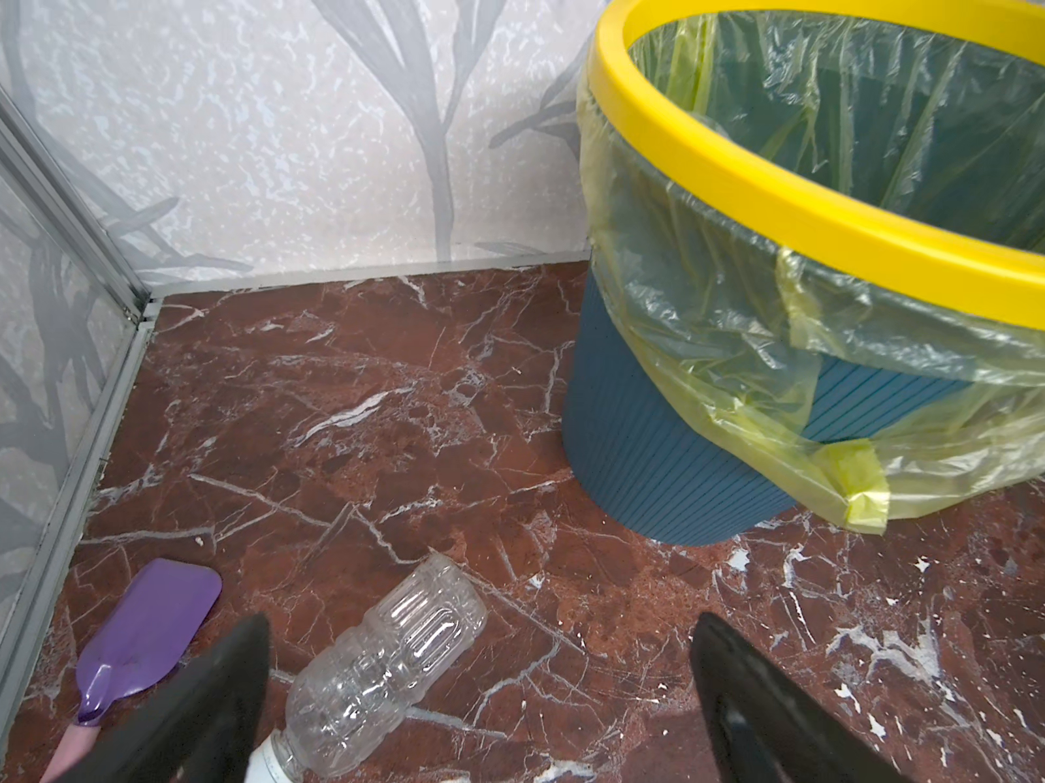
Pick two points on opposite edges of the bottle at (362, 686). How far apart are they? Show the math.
Actual span ≈ 6.2 cm
Opposite edges: (325, 650), (400, 722)
Span in the image = √((400 - 325)² + (722 - 650)²) = 104 px
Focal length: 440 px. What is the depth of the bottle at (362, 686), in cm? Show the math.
Distance from the camera = focal length × actual span / span in the image = 440 × 6.2 / 104 = 26.2 cm
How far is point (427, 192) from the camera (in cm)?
51.7
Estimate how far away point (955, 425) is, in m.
0.182
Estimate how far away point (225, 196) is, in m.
0.481
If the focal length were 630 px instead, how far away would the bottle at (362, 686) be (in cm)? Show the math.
Distance from the camera = focal length × actual span / span in the image = 630 × 6.2 / 104 = 37.6 cm
